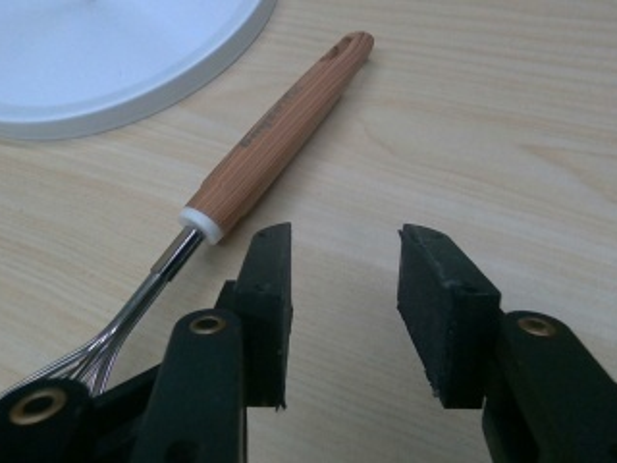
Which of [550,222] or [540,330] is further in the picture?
[550,222]

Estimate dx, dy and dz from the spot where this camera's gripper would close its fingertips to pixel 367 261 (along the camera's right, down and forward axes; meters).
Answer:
(0.012, 0.004, 0.041)

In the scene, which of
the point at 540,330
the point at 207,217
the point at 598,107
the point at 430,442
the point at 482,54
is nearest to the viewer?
the point at 540,330

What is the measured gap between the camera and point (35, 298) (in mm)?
165

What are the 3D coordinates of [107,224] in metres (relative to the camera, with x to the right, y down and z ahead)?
(-0.085, -0.003, 0.177)

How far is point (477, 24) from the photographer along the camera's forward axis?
0.205 meters

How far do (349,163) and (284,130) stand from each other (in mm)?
31

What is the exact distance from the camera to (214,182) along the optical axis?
15.2 centimetres

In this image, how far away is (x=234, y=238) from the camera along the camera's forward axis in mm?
165

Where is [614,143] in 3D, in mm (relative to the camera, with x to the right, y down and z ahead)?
(119, -34, 162)

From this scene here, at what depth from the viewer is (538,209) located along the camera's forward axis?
6.04 inches

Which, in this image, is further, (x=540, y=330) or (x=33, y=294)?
(x=33, y=294)

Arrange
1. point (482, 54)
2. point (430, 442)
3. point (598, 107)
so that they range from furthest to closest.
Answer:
point (482, 54)
point (598, 107)
point (430, 442)

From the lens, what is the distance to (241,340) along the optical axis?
0.066 m

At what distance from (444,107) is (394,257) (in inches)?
2.99

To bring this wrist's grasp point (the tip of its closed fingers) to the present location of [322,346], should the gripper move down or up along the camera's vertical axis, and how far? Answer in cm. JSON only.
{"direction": "down", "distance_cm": 3.2}

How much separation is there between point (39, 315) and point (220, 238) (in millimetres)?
79

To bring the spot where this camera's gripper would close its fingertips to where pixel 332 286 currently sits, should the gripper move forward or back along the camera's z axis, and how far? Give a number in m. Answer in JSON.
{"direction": "forward", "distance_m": 0.038}

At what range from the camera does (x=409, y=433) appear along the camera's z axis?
4.93 inches

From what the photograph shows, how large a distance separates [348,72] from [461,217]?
80 mm

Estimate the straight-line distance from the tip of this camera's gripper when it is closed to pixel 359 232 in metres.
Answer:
0.048

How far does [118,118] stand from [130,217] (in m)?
0.055

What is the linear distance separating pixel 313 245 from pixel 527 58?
13.3cm

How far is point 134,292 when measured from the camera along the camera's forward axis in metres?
0.160

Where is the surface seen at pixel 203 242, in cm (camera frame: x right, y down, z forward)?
(-4.2, 0.4, 16.6)

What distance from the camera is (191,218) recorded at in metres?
0.146

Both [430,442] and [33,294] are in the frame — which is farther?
[33,294]
